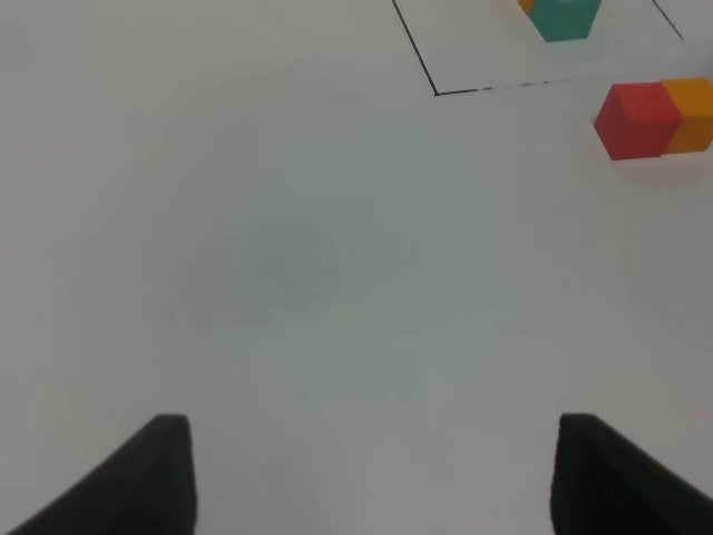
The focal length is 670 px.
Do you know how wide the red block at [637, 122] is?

About 6.0 centimeters across.

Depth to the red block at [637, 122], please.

About 46.8 centimeters from the camera.

